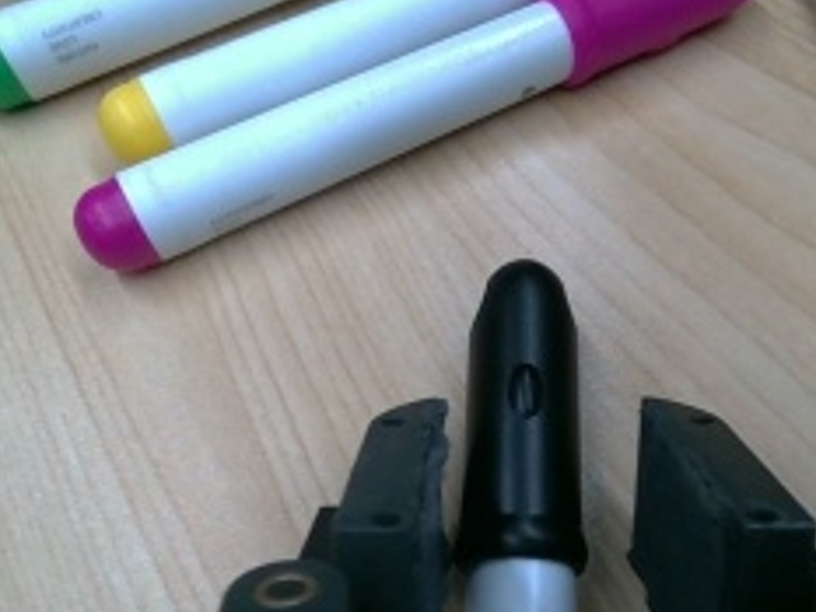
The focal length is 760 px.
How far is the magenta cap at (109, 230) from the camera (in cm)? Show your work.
Actual size ≈ 1.4 cm
Edges: (87, 191), (132, 270)
Size in pixels = √((132 - 87)² + (270 - 191)²) = 91 px
Distance from the camera = focal length · actual size / size in pixels = 760 · 1.4 / 91 = 11.7 cm
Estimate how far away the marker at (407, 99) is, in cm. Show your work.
Actual size ≈ 1.4 cm
Edges: (393, 65), (426, 142)
Size in pixels = √((426 - 393)² + (142 - 65)²) = 84 px
Distance from the camera = focal length · actual size / size in pixels = 760 · 1.4 / 84 = 12.7 cm
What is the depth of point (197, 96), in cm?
12.8
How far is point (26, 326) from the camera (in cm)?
12.5
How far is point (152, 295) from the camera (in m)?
0.127
